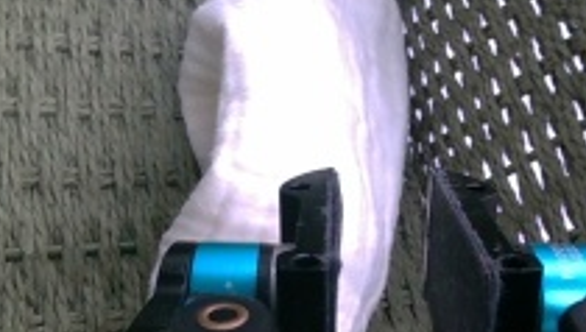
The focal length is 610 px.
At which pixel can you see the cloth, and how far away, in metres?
(291,121), 0.157 metres

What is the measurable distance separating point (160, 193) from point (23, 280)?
4.7cm

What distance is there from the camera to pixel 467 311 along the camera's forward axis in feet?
0.277

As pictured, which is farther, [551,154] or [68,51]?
[68,51]

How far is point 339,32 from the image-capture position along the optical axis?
19.9 cm

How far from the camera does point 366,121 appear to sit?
7.46 inches

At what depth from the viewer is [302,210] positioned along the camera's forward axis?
0.301ft

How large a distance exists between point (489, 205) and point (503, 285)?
0.022 meters

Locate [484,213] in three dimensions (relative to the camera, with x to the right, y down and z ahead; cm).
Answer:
(3.0, 0.7, 9.2)

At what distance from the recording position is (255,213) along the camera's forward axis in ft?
0.464

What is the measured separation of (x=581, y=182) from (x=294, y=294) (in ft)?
0.382

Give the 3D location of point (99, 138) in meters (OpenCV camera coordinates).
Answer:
(-0.062, -0.009, 0.197)

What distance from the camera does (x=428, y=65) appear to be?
22.6 centimetres

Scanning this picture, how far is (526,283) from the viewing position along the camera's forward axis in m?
0.075

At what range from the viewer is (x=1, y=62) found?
197mm

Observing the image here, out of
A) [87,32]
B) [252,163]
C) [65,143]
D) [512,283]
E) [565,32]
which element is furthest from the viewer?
[87,32]

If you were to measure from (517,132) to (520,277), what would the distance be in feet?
0.387

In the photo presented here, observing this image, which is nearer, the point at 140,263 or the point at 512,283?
the point at 512,283
